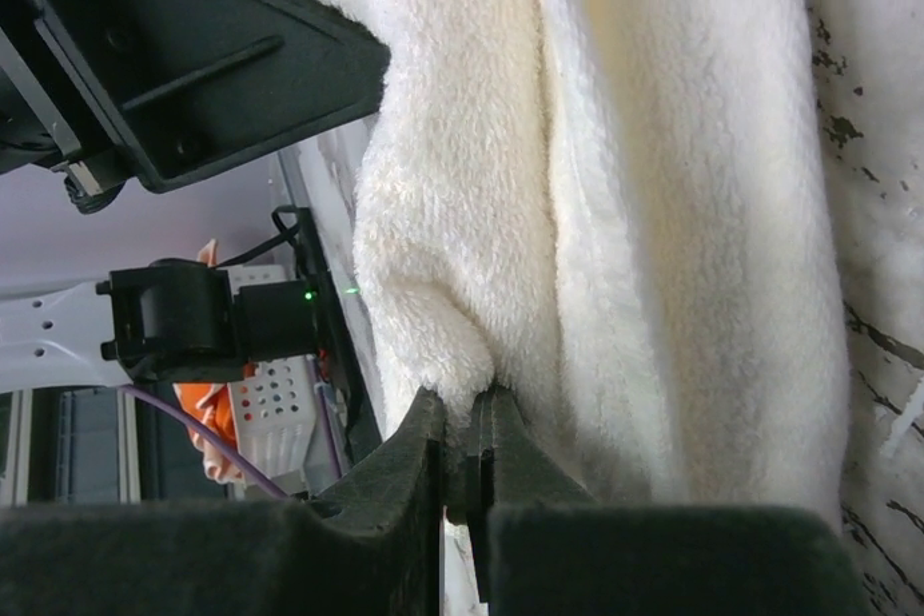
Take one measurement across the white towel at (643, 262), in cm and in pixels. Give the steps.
Real size ≈ 9.5 cm
Edges: (355, 262), (833, 262)
Apparent size = 833 - 355 = 478 px
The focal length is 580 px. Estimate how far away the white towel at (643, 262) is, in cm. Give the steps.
Distance from the camera = focal length * real size / apparent size = 580 * 9.5 / 478 = 11.5 cm
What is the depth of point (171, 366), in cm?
40.3
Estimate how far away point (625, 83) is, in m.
0.099
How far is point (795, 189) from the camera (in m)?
0.086
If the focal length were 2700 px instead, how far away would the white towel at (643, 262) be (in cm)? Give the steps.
Distance from the camera = focal length * real size / apparent size = 2700 * 9.5 / 478 = 53.7 cm
